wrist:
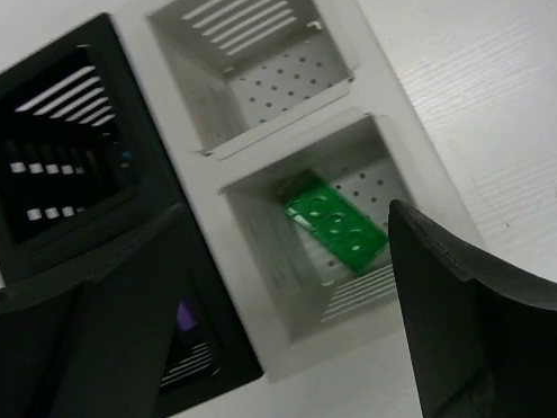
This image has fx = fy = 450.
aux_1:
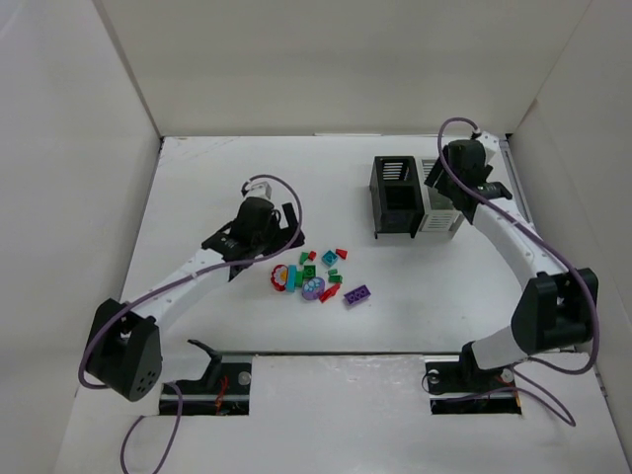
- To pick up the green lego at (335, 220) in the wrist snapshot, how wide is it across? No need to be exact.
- 32 mm
